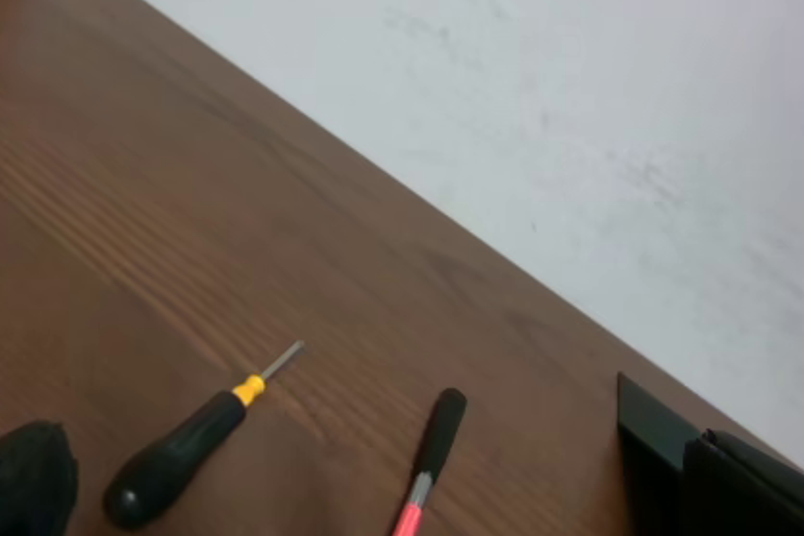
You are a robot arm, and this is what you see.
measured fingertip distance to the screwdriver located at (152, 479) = 18.0 cm.
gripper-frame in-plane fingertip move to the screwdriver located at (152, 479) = Left by 8.8 cm, down by 11.7 cm.
